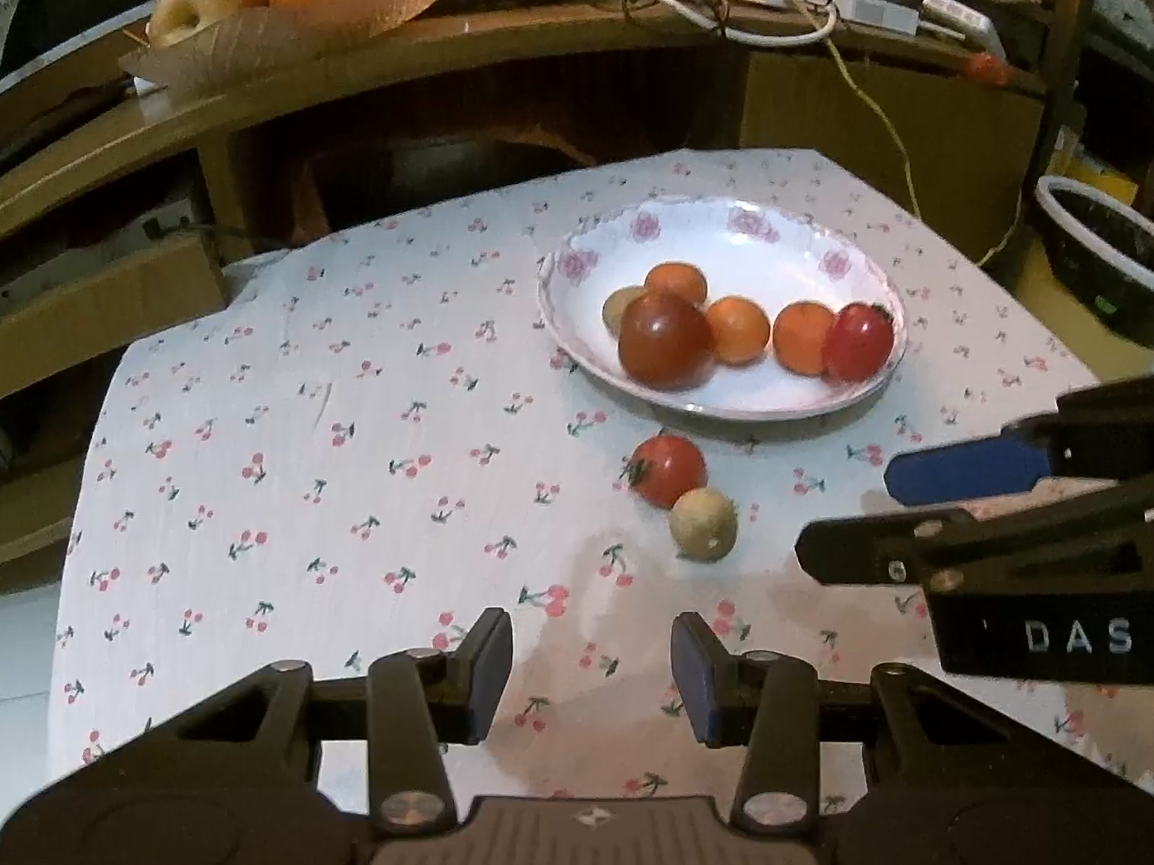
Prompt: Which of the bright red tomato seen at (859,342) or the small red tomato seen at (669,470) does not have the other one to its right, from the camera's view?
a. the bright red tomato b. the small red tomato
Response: a

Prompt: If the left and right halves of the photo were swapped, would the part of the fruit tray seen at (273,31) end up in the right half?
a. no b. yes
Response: b

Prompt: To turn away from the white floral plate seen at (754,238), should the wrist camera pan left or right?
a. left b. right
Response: a

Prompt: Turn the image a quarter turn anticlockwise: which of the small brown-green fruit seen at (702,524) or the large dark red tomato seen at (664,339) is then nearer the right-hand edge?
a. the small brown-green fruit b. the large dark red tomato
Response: a

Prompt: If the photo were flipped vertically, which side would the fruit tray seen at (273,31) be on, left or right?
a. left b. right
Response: a

